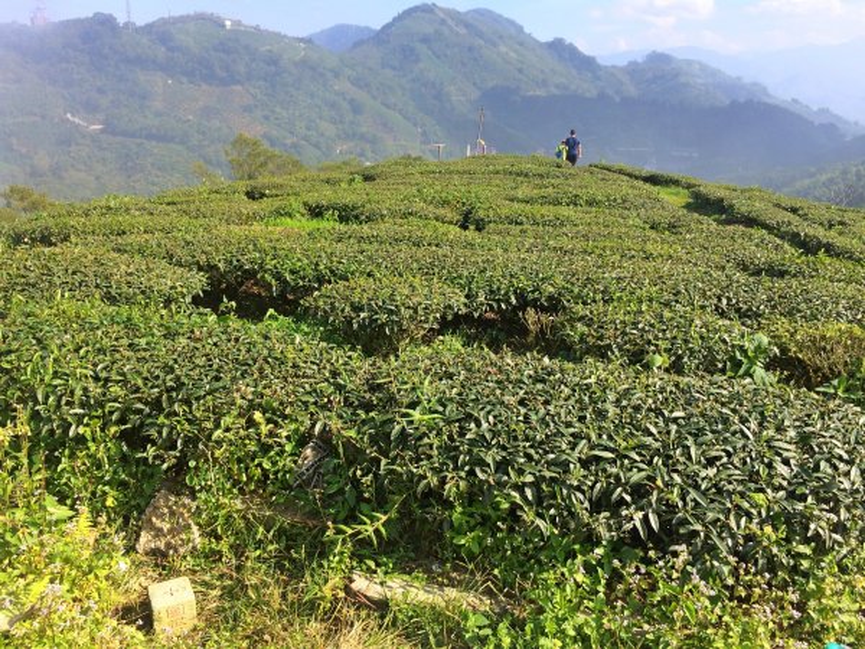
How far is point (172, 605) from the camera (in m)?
3.477
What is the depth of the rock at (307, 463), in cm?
419.1
